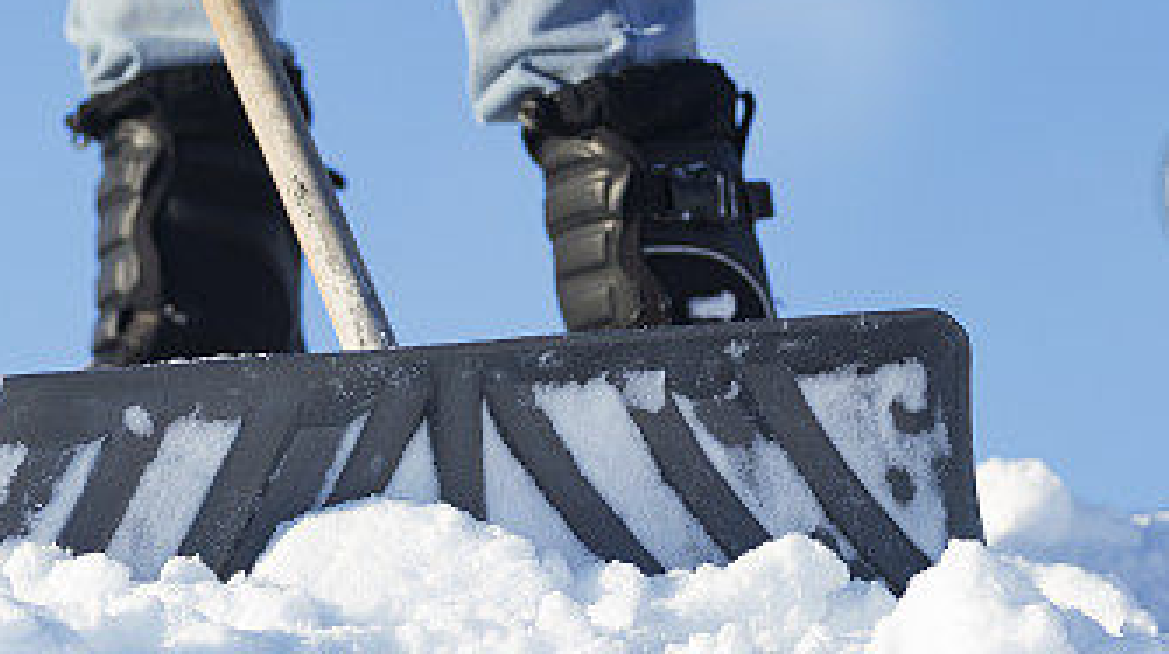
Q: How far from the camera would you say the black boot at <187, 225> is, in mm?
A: The black boot at <187, 225> sits about 2485 mm away.
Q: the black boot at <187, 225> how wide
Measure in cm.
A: It's about 13.6 cm across.
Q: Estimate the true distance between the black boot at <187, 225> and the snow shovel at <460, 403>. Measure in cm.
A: Around 56.5 cm, point to point.
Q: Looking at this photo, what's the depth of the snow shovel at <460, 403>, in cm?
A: It's about 197.1 cm away.
